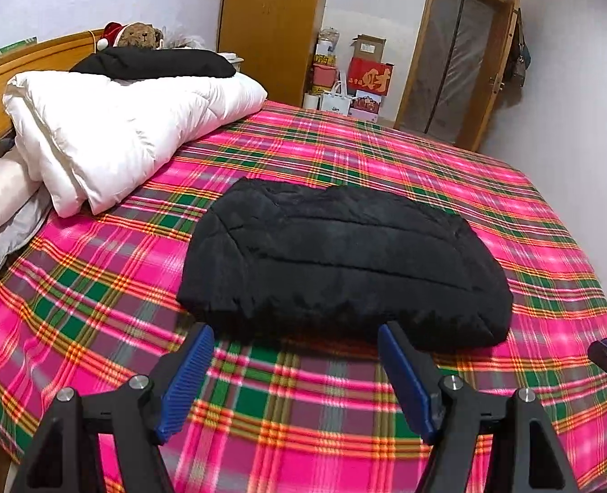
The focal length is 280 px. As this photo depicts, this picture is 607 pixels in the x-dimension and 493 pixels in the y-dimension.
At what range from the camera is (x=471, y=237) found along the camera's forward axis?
16.81 inches

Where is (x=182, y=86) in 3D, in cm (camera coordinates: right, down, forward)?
(-33.0, -44.7, 62.4)

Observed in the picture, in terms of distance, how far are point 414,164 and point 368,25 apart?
211.1 centimetres

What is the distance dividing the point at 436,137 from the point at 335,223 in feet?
10.371

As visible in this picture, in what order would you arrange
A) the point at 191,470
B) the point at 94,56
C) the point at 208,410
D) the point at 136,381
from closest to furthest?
the point at 136,381, the point at 191,470, the point at 208,410, the point at 94,56

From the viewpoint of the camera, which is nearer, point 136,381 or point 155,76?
point 136,381

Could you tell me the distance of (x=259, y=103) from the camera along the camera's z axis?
3.293 ft

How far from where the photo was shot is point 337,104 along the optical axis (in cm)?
220.1

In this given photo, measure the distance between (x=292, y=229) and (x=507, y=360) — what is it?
0.434 metres

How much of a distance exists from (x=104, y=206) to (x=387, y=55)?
2.730 meters

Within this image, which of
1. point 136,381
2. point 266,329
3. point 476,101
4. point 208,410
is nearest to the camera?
point 136,381

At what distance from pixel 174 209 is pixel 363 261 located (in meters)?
0.387

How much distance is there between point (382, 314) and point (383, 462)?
185mm

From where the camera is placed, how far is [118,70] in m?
0.487

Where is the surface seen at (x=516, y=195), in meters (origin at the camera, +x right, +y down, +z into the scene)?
(0.848, -0.207, 0.854)

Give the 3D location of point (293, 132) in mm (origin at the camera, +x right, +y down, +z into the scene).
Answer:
(-35, -407, 933)

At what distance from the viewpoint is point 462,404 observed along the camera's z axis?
2.59 inches

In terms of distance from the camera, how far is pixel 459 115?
2.595 m

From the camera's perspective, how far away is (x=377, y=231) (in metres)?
0.365

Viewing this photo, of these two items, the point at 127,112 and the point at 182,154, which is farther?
the point at 182,154

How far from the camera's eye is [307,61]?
1911mm

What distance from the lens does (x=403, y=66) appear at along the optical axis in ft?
7.182
